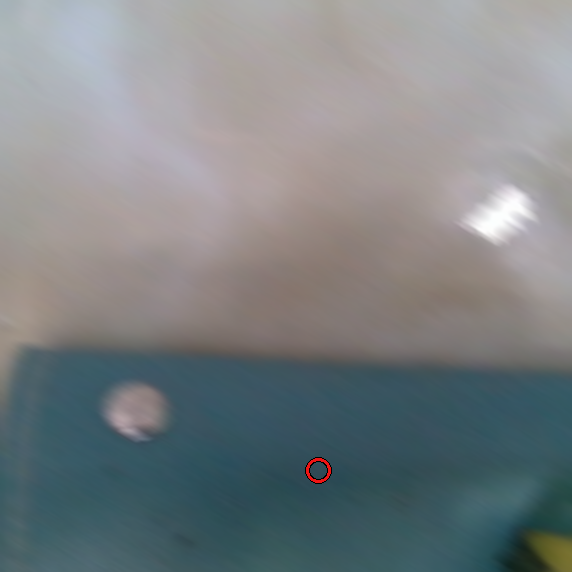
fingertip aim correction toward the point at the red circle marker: Right: 0.5 cm, then up: 2.3 cm
